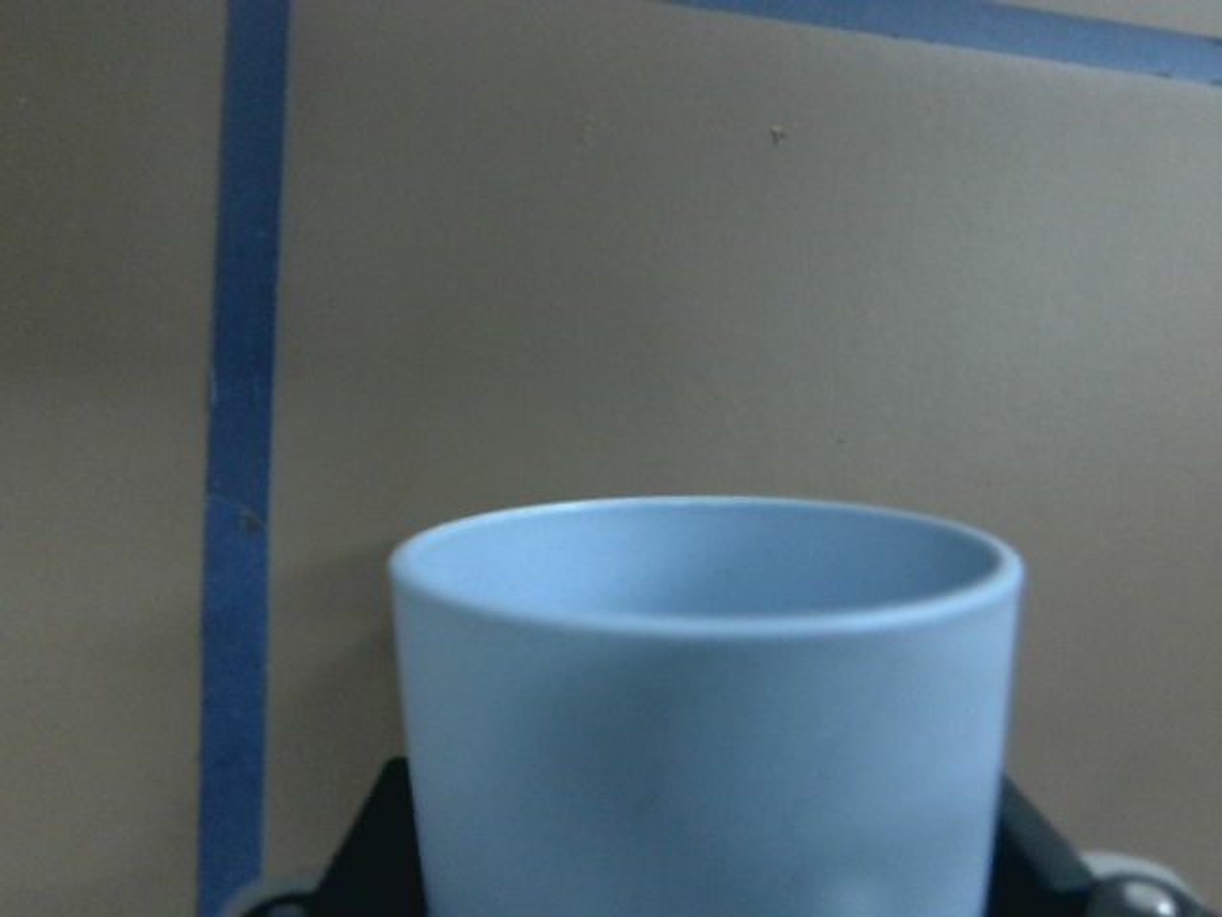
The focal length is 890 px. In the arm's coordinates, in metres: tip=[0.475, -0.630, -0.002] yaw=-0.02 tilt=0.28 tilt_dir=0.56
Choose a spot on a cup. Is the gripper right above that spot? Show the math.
Cup: pixel (707, 725)
Going straight down, the gripper lands at: (678, 778)
Offset right in the image ≈ -0.017 m, ignoring height (the point only appears right of the landing spot because of the viewpoint)
Offset up in the image ≈ 0.026 m
Image right, in the arm's axes = (cos(yaw), sin(yaw)) = (cos(-0.02), sin(-0.02)) = (1.000, -0.020)
Image up, in the arm's axes = (-sin(yaw), cos(yaw)) = (0.020, 1.000)
Move = offset right * image right + offset up * image up = -0.017 * (1.000, -0.020) + 0.026 * (0.020, 1.000) = (-0.016, 0.026) m
Goal = tip + move = (0.475, -0.630) + (-0.016, 0.026) = (0.459, -0.604) m
Distance to move = sqrt((-0.016)^2 + 0.026^2) = 0.031 m
Lined up (within 0.02 m)? 0.031 >= 0.02, so no
